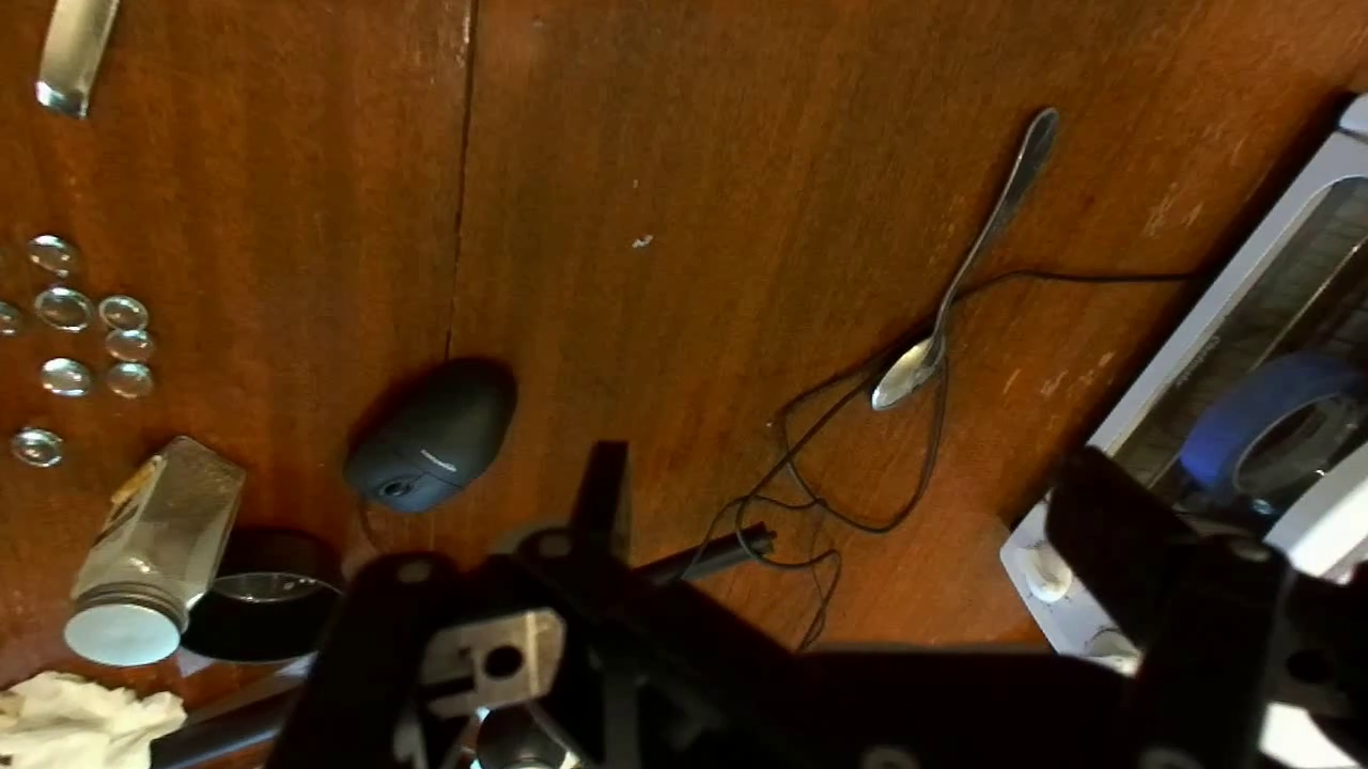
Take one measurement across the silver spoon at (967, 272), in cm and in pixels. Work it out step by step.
Real size ≈ 19.2 cm
Opposite edges: (888, 409), (1058, 119)
Size in the image = √((1058 - 888)² + (409 - 119)²) = 336 px
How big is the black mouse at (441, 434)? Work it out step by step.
Real size ≈ 9.5 cm
Opposite edges: (375, 502), (506, 370)
Size in the image = √((506 - 375)² + (502 - 370)²) = 186 px
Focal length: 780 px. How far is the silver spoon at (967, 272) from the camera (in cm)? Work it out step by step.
Distance = focal length × real size / size in the image = 780 × 19.2 / 336 = 44.6 cm
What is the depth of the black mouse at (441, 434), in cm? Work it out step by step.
Distance = focal length × real size / size in the image = 780 × 9.5 / 186 = 39.8 cm
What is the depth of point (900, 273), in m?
0.45
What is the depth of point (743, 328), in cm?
44.5
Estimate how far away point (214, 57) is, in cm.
30.8
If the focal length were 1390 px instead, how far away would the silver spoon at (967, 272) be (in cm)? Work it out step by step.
Distance = focal length × real size / size in the image = 1390 × 19.2 / 336 = 79.4 cm
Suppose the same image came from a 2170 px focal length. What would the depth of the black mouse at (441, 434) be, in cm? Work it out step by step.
Distance = focal length × real size / size in the image = 2170 × 9.5 / 186 = 110.8 cm
